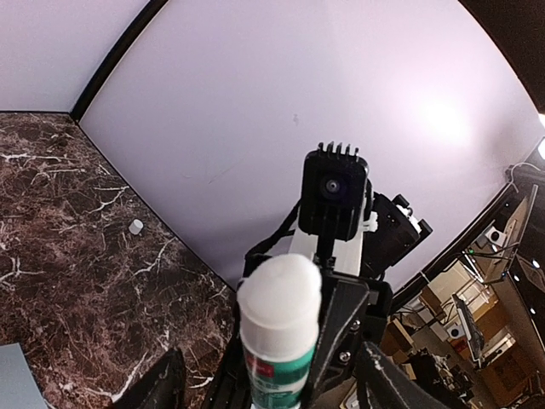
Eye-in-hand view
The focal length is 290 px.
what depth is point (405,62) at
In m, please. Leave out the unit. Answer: 0.577
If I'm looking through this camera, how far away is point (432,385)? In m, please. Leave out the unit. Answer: 2.482
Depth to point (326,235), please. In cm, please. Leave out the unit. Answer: 16.9
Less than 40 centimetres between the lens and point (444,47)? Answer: no
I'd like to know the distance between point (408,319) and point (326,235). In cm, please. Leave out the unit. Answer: 457.7
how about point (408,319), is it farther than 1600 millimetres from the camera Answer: yes
